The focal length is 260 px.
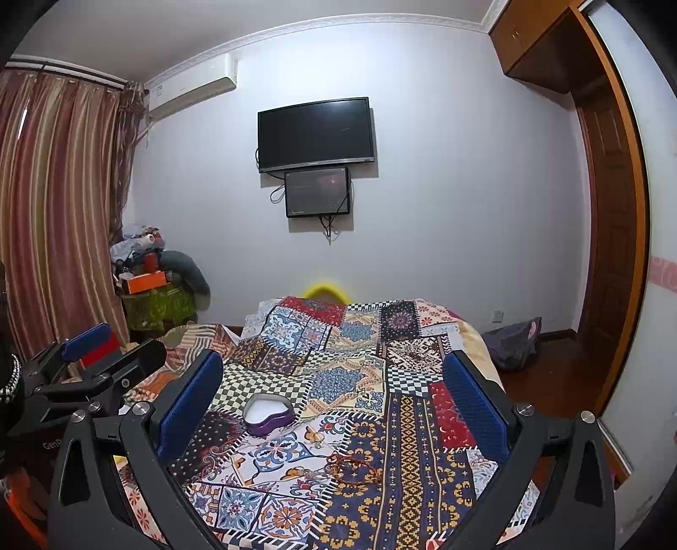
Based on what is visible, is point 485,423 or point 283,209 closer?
point 485,423

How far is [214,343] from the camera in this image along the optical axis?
114.6 centimetres

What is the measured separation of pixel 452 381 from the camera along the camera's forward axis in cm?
10.1

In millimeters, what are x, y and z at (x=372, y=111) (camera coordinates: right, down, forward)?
(271, -1068, 1400)

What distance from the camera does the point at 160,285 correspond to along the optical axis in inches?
58.06

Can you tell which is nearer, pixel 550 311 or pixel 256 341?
pixel 256 341

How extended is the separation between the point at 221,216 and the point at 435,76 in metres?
1.812

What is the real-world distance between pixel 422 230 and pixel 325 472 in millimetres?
1492

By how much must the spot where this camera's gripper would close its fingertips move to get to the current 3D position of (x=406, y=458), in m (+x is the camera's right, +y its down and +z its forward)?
(0.110, 0.222, 0.174)

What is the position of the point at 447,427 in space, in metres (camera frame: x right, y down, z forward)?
(0.199, 0.248, 0.358)

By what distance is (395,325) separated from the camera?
3.019 feet

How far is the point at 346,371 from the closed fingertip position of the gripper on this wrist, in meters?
0.506

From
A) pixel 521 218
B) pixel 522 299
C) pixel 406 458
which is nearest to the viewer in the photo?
pixel 406 458

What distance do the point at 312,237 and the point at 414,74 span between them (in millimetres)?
1345

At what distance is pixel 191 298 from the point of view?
182.2 centimetres

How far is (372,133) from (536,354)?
1.924 meters

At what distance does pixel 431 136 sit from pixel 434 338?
1279mm

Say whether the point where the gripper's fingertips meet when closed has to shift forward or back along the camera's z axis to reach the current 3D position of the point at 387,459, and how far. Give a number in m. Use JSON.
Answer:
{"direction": "forward", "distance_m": 0.177}

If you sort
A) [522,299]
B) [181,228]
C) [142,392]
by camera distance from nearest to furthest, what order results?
1. [142,392]
2. [522,299]
3. [181,228]

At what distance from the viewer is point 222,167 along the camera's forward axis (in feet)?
5.362

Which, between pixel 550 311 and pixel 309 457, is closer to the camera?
pixel 309 457

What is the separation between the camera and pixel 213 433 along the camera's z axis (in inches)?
15.54

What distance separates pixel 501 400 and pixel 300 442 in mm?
369

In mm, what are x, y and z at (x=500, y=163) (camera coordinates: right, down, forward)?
(1131, -774, 1332)

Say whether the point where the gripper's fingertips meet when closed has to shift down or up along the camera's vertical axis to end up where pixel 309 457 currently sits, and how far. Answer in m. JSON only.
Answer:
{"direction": "down", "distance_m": 0.223}

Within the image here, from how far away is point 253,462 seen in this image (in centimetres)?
30.5

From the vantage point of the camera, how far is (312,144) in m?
1.446
